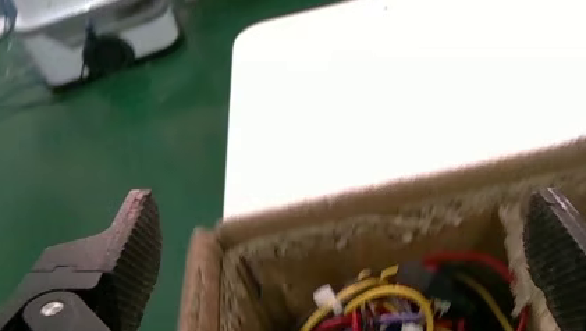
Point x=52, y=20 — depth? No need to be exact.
2.33 m

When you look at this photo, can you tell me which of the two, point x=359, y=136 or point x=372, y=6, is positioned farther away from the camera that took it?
Point x=372, y=6

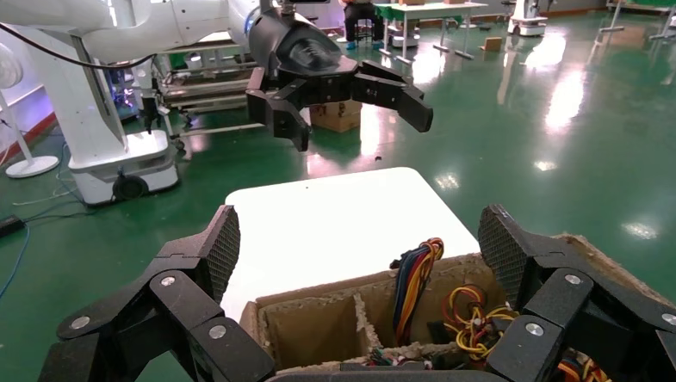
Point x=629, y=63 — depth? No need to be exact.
4.56 m

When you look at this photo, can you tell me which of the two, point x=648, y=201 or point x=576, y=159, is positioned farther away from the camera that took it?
Point x=576, y=159

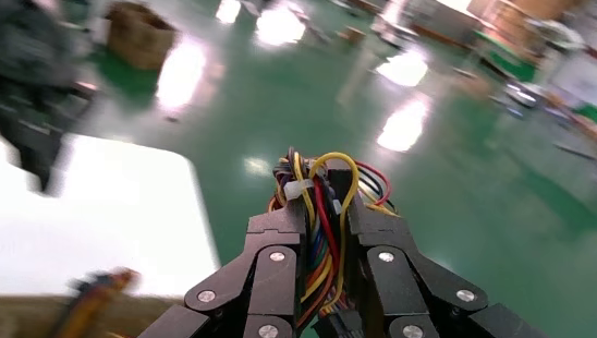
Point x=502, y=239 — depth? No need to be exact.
3.43 m

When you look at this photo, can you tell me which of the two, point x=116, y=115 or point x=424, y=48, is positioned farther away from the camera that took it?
Point x=424, y=48

